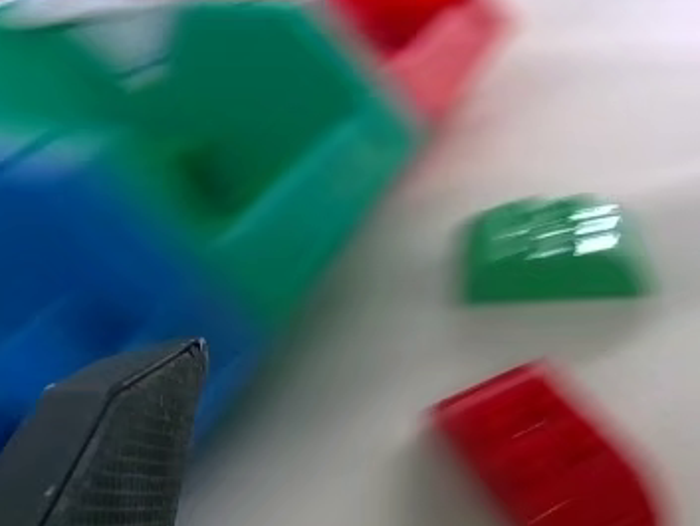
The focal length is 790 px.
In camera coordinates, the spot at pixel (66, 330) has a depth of 21.5 cm.
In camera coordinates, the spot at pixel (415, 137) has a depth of 29.9 cm.
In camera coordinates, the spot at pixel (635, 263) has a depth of 25.0 cm.
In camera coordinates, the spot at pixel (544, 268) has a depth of 25.4 cm.
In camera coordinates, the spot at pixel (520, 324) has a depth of 24.8 cm.
